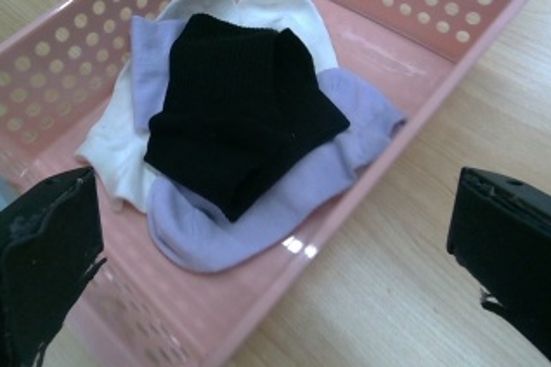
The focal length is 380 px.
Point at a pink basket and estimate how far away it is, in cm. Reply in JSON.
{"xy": [414, 18], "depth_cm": 27.6}
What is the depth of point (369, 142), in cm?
23.5
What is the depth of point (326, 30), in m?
0.295
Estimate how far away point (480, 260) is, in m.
0.082
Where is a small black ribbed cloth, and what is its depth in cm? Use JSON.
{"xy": [246, 116], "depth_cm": 23.4}
